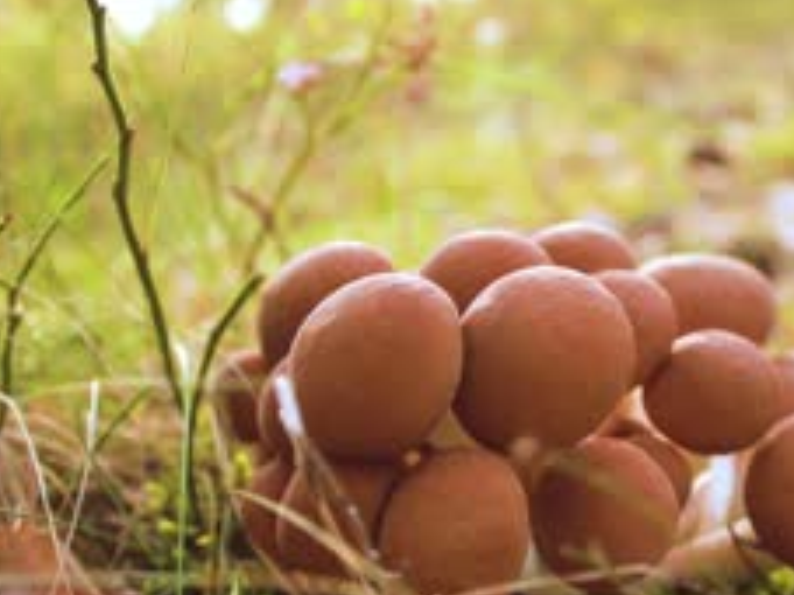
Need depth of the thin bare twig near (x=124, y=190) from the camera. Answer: 23.7 centimetres
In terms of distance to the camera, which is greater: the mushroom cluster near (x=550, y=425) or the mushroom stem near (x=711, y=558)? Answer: the mushroom stem
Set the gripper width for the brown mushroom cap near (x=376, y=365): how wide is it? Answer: 2.5 centimetres
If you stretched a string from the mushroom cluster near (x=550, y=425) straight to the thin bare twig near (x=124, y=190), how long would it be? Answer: 6.6 centimetres
